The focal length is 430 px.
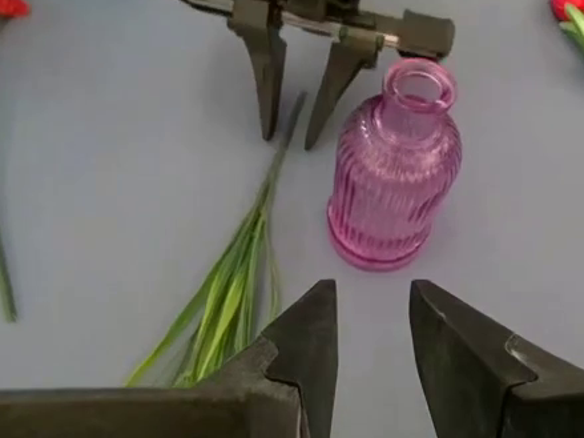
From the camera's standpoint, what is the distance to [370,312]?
0.847 ft

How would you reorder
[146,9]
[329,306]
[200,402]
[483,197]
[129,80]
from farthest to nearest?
[146,9]
[129,80]
[483,197]
[329,306]
[200,402]

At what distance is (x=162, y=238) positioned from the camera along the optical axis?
0.283 metres

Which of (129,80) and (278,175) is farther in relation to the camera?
(129,80)

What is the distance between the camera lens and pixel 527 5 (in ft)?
1.251

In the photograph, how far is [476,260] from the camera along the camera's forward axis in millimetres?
272

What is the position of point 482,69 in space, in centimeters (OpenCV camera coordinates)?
(15.9, -12.5, 34.6)

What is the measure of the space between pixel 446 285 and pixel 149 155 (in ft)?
0.722

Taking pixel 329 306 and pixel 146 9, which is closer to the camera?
pixel 329 306

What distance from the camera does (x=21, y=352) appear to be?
25.3 centimetres

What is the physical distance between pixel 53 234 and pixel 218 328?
0.127 metres

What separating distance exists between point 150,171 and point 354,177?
16.1 cm

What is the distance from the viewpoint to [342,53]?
273mm

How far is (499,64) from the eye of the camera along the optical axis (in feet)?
1.145

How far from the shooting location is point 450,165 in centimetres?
19.7

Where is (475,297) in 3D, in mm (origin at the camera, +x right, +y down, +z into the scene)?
(116, 49, 261)

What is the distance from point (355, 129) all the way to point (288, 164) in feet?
0.362

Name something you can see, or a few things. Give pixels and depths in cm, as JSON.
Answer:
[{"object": "pink vase", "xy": [395, 169], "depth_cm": 19.5}]
